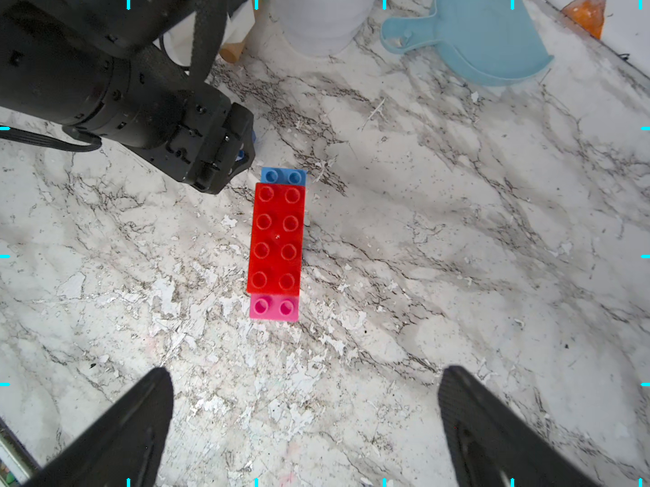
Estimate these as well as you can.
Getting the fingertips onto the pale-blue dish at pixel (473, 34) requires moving 0.198 m right, 0.104 m up and 0.338 m forward.
